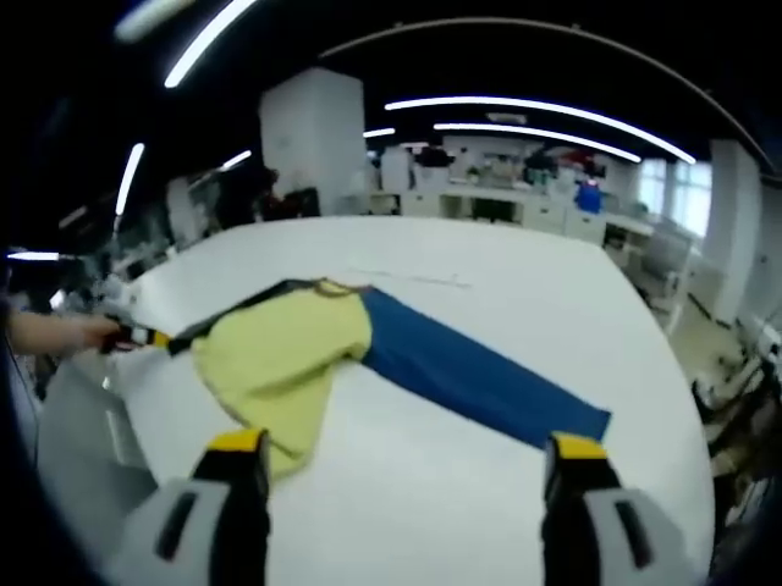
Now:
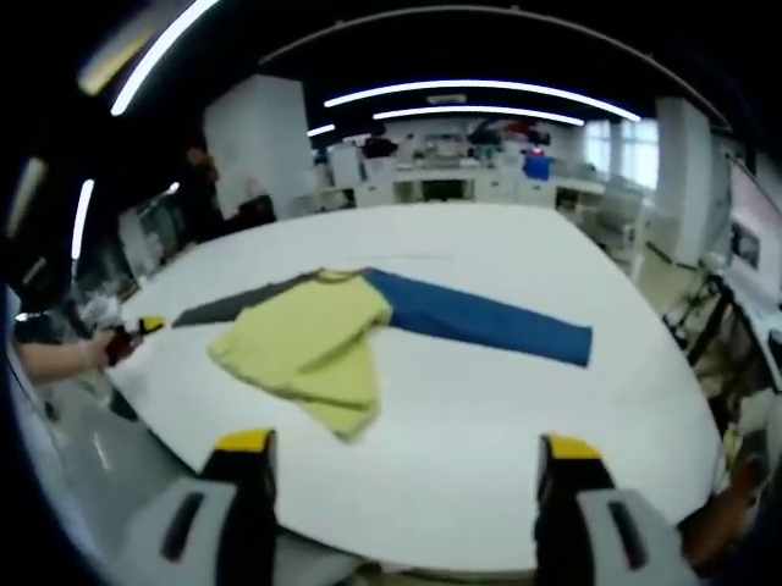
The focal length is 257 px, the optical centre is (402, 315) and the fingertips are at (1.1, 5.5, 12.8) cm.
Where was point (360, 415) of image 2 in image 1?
[290, 463]
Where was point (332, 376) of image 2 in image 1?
[281, 409]
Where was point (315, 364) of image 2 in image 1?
[270, 389]
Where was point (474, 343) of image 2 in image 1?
[454, 411]
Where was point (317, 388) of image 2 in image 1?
[260, 418]
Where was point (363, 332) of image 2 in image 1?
[330, 364]
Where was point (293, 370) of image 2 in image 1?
[247, 390]
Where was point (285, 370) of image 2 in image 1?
[240, 388]
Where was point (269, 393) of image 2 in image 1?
[222, 407]
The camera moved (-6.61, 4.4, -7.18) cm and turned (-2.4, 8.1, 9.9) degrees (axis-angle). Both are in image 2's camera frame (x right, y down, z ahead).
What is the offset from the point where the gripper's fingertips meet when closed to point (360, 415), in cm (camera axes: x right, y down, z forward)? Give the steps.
Same point in image 1: (290, 463)
Lens distortion: too large to triangulate
Depth by eye ≈ 26.3 cm
Right of the camera ≈ -4.6 cm
Down from the camera ≈ 11.0 cm
Offset = (right, down, depth) − fingertips = (-4.6, 11.0, 26.3) − (1.1, 5.5, 12.8) = (-5.7, 5.5, 13.5) cm
Between the fingers? no
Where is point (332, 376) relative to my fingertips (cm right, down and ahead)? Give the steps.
Same point in image 1: (281, 409)
Lens distortion: too large to triangulate
Depth by eye ≈ 31.0 cm
Right of the camera ≈ -8.8 cm
Down from the camera ≈ 7.8 cm
Offset = (right, down, depth) − fingertips = (-8.8, 7.8, 31.0) − (1.1, 5.5, 12.8) = (-9.9, 2.3, 18.2) cm
Between the fingers? no
